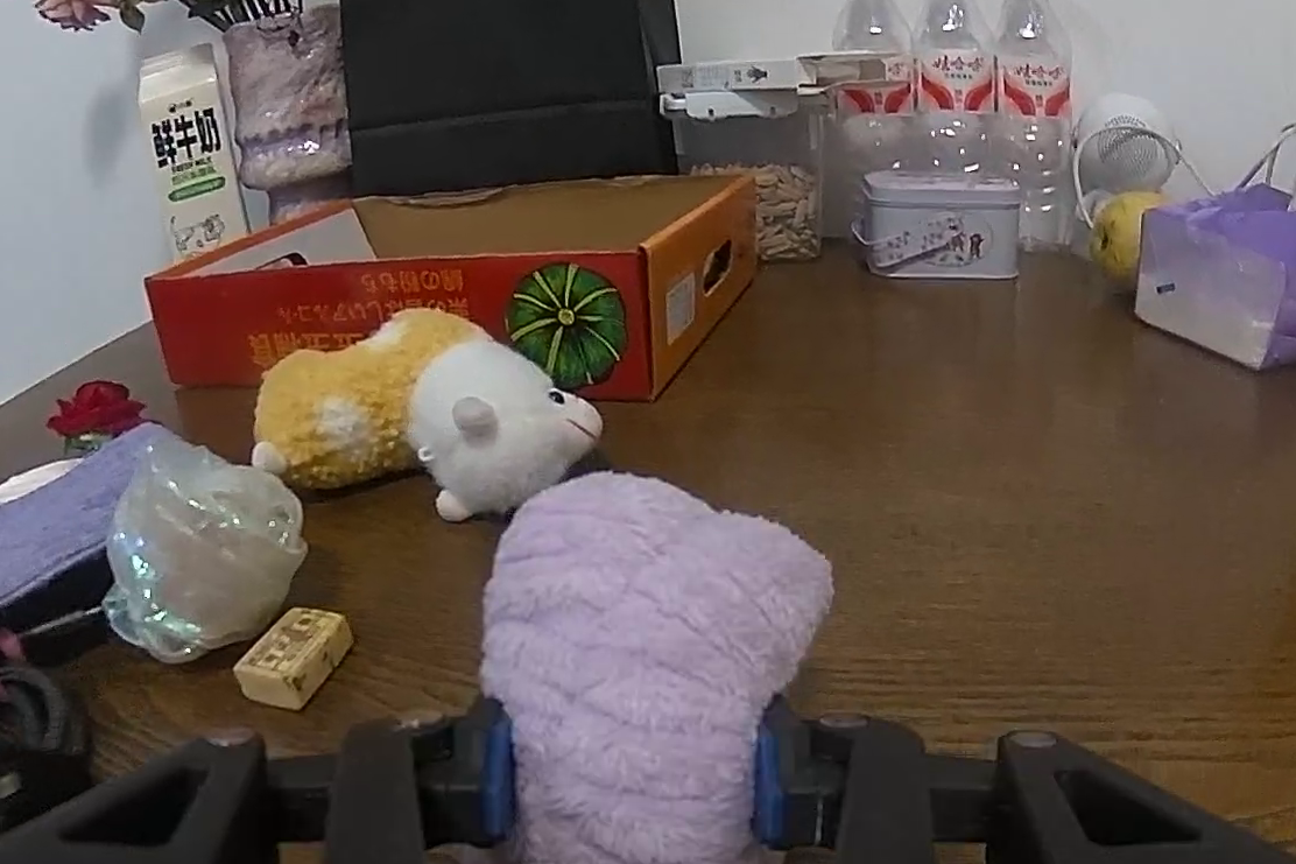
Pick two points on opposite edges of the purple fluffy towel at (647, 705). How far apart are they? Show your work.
True size ≈ 3.9 cm
Edge pixels: (482, 672), (756, 727)
Size in pixels = √((756 − 482)² + (727 − 672)²) = 279 px
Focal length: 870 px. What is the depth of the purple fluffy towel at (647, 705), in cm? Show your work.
Depth = focal length × true size ÷ size in pixels = 870 × 3.9 ÷ 279 = 12.2 cm
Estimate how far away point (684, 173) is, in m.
0.600
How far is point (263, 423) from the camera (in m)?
0.315
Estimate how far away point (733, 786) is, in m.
0.107
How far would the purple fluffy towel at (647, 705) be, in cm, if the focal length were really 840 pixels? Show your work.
Depth = focal length × true size ÷ size in pixels = 840 × 3.9 ÷ 279 = 11.7 cm
